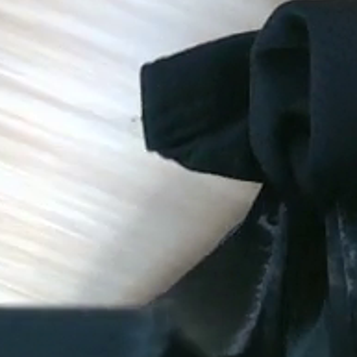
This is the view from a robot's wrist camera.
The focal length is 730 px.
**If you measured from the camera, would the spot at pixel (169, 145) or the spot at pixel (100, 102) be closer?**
spot at pixel (169, 145)

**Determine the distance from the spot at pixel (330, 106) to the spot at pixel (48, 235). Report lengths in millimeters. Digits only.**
102

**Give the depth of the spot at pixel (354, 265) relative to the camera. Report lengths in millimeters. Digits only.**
93

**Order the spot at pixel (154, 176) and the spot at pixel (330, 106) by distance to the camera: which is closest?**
spot at pixel (330, 106)

